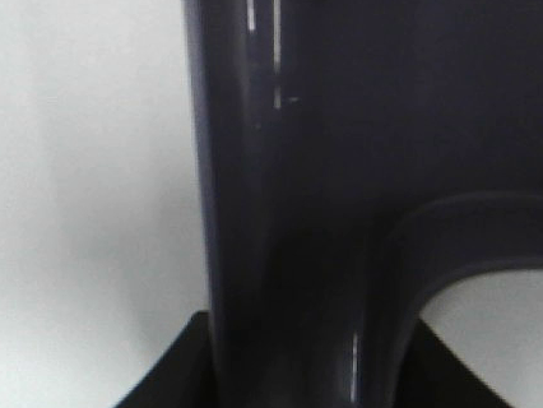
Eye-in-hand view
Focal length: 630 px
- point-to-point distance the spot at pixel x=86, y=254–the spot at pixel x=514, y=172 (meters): 0.08
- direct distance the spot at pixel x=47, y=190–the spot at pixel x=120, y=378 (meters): 0.04
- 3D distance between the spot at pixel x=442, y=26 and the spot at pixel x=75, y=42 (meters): 0.06
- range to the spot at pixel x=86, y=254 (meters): 0.13
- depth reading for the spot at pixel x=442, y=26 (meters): 0.11
